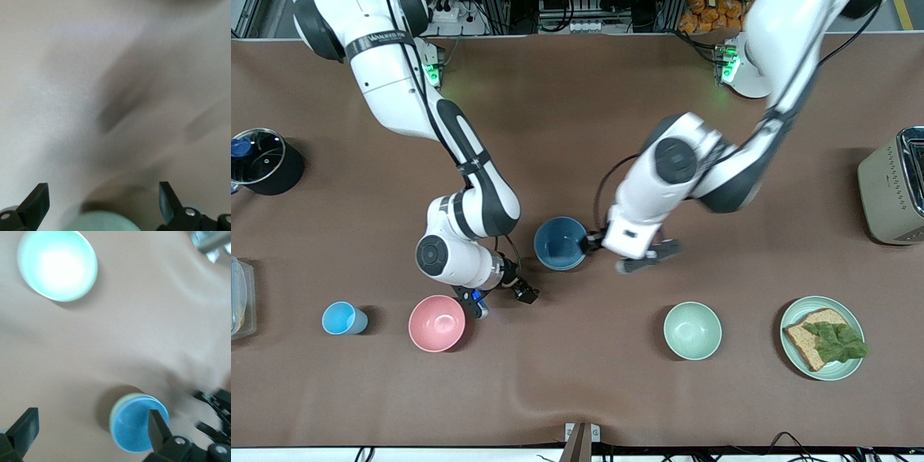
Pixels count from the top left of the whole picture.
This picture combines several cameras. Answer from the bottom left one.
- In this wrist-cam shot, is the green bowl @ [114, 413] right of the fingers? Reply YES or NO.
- YES
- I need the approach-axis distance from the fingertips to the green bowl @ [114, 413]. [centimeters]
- 23.0 cm
